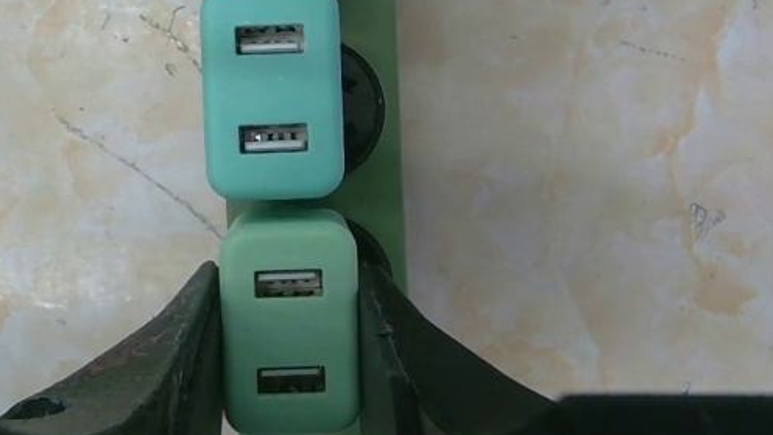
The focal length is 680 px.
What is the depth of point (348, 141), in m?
0.16
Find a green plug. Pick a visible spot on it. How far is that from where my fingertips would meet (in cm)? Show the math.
Where the fingertips would meet: at (298, 280), depth ≈ 14.9 cm
Green plug: at (287, 331), depth ≈ 12.2 cm
Forward = object depth - fingertip depth = 12.2 - 14.9 = -2.7 cm
Right of the fingertips ≈ -0.1 cm
Down from the fingertips ≈ 0.6 cm
Distance = √(forward² + right² + down²) = √((-2.7)² + (-0.1)² + 0.6²) = 2.8 cm
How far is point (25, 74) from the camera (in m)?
0.20
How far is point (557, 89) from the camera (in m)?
0.21
